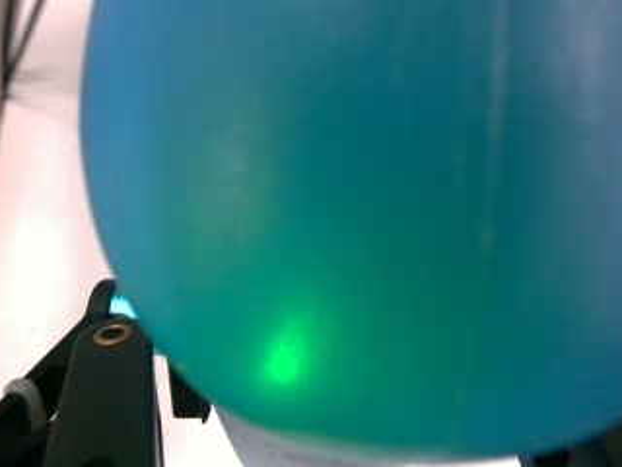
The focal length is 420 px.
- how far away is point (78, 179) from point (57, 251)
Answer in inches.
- Roughly 2.4 inches
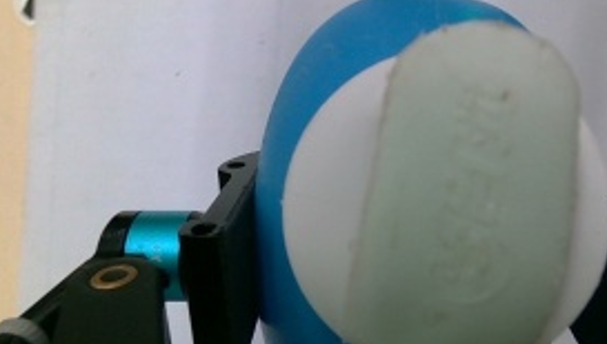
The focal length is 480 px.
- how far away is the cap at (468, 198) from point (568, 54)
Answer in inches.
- Roughly 13.4 inches
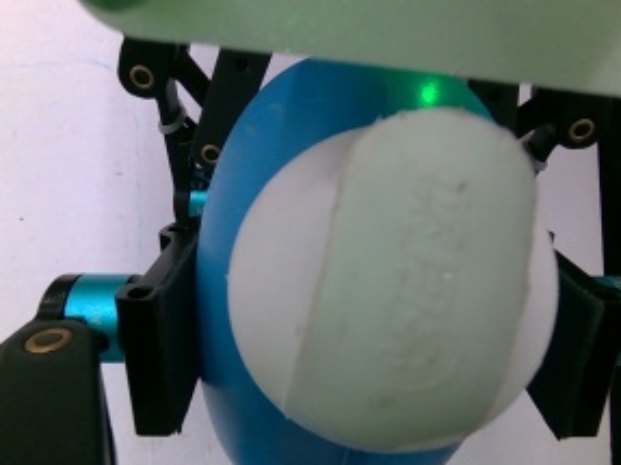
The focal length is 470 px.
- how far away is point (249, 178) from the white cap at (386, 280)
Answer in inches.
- Roughly 1.4 inches
